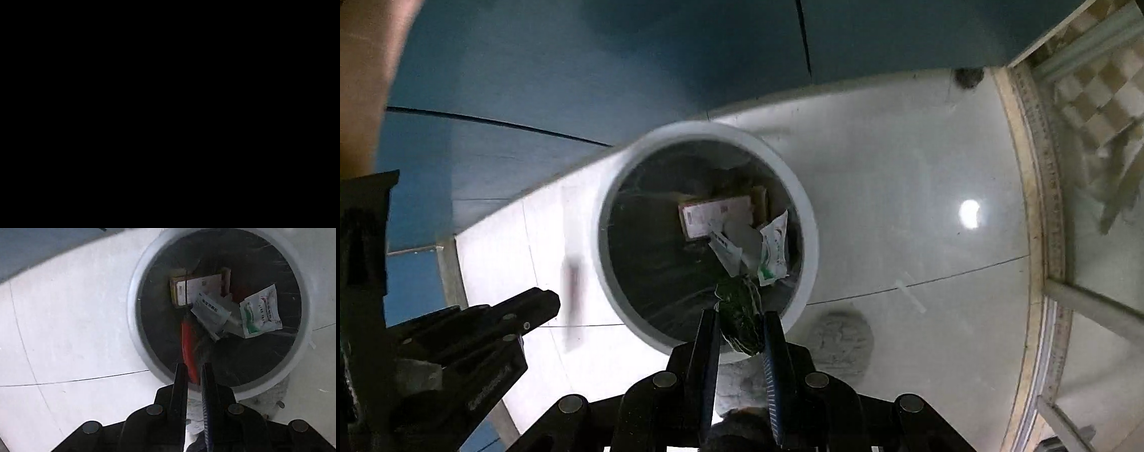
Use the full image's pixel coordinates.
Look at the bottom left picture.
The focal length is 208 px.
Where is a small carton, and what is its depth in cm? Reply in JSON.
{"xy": [196, 287], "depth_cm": 41.5}
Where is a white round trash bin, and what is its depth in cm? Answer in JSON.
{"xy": [137, 274], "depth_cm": 26.4}
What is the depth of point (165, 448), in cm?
6.7
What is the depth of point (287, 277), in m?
0.28
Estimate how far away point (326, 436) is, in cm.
63.3
